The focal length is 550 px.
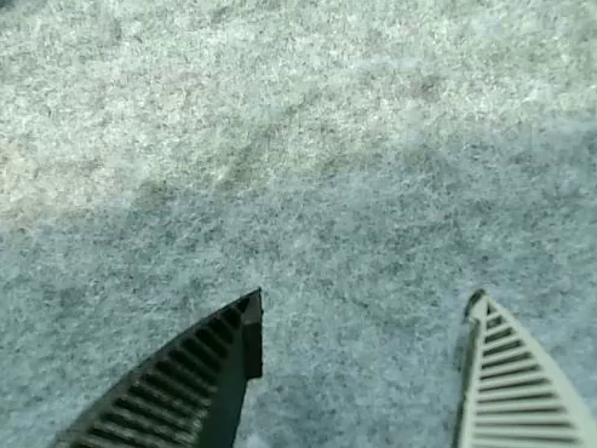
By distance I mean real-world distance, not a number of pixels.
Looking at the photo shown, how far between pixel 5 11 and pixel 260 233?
0.354ft

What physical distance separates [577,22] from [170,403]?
0.14 metres

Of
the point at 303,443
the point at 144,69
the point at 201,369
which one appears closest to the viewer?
the point at 201,369

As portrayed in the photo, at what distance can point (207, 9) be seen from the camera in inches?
6.26

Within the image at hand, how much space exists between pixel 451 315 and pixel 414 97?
2.26 inches

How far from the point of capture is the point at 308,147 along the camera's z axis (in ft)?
0.48

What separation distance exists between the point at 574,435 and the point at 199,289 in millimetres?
90

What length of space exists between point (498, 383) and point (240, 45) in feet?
0.36

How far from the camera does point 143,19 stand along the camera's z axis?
161mm

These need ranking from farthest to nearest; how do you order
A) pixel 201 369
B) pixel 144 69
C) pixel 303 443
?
pixel 144 69 > pixel 303 443 > pixel 201 369

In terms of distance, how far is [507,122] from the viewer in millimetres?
142

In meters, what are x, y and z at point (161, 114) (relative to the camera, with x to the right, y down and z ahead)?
(-0.038, -0.031, 0.152)

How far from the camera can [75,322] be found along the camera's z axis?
142 mm

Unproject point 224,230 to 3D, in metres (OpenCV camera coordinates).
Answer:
(-0.020, 0.002, 0.144)

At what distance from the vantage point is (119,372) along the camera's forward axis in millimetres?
139

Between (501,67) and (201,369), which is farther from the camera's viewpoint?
(501,67)

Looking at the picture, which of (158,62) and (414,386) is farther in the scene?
(158,62)

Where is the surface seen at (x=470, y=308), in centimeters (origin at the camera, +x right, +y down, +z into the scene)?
(3.8, 1.9, 12.1)

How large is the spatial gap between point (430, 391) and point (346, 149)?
0.06 meters

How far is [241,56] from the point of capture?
0.15 metres

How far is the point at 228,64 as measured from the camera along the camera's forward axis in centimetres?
15.4

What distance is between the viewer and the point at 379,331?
135mm
